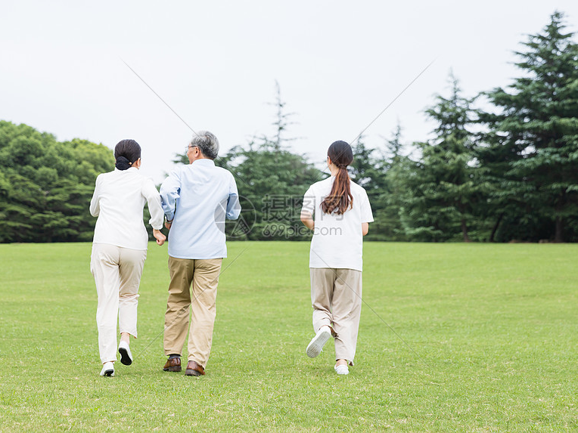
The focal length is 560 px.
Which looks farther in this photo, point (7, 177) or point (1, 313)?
point (7, 177)

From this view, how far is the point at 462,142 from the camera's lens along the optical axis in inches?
1530

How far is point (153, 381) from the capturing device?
15.1 ft

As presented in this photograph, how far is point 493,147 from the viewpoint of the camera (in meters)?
38.3

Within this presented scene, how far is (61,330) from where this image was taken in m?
8.31

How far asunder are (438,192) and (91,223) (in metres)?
36.2

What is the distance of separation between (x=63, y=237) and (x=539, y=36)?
45.8m

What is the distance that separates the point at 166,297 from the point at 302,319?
467 cm

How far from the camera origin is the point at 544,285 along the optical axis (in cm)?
1538

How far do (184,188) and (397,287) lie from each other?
37.3ft

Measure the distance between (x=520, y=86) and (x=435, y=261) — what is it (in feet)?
64.5

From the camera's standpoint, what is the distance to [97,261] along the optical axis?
5050 millimetres

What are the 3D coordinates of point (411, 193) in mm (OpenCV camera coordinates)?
(9073, -1732, 41866)

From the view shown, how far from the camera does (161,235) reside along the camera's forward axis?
5.20 metres

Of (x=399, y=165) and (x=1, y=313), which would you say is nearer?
(x=1, y=313)

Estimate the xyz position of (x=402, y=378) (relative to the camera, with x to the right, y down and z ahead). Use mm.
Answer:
(1008, 1444, 5055)

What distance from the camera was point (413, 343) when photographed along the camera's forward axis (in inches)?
303

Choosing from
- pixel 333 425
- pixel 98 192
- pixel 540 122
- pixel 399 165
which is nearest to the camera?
pixel 333 425

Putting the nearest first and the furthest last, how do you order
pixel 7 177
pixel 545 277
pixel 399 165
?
pixel 545 277
pixel 399 165
pixel 7 177

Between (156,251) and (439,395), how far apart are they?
22.7 metres

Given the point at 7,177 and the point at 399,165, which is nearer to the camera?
the point at 399,165

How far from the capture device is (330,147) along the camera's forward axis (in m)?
5.56

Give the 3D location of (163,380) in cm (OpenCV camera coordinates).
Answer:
(-104, 136, 466)
